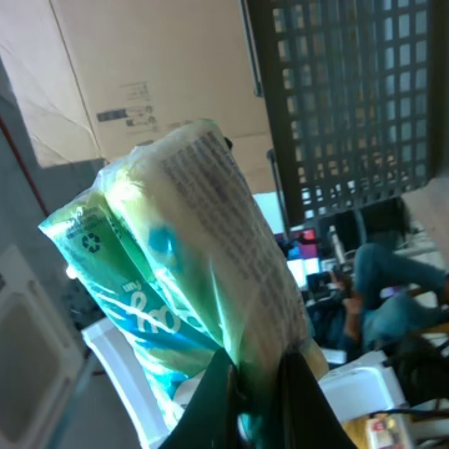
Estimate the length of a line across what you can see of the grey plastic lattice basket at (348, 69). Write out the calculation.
Real span ≈ 24.9 cm
Opposite edges: (269, 112), (439, 86)
Span in the image = √((439 - 269)² + (112 - 86)²) = 172 px
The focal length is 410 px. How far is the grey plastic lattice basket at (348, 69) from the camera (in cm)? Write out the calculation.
Distance = focal length × real span / span in the image = 410 × 24.9 / 172 = 59.4 cm
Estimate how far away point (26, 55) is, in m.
0.821
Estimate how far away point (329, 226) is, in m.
3.420
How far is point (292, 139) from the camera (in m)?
0.581
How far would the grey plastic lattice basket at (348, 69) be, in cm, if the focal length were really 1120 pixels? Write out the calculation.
Distance = focal length × real span / span in the image = 1120 × 24.9 / 172 = 162.1 cm
